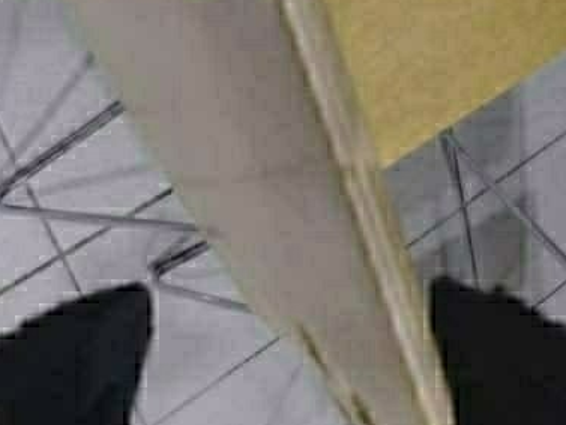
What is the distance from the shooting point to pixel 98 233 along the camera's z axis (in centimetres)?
113.9

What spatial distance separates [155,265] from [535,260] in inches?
23.45

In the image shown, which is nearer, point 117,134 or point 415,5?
point 415,5

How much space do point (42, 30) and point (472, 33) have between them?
1.663ft

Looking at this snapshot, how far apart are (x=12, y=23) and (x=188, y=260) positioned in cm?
33.2

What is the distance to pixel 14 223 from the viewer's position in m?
1.091

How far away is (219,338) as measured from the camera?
4.062 ft

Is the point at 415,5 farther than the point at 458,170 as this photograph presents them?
No

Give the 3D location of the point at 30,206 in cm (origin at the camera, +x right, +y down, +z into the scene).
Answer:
(-27.6, -0.6, 109.7)

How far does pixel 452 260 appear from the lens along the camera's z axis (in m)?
1.362

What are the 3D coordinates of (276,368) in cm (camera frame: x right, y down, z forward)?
(-0.8, 20.5, 130.0)

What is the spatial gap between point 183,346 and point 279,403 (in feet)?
0.590

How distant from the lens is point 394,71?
0.717 m

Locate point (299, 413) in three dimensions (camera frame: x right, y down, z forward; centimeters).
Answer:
(2.2, 27.4, 134.1)

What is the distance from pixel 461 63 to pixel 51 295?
0.588 metres

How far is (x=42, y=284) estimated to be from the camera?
43.92 inches

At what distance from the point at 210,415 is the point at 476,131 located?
51.3cm

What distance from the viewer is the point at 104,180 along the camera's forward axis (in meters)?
1.139

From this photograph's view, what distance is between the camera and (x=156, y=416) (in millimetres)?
1227

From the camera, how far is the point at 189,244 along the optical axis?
1.192 metres
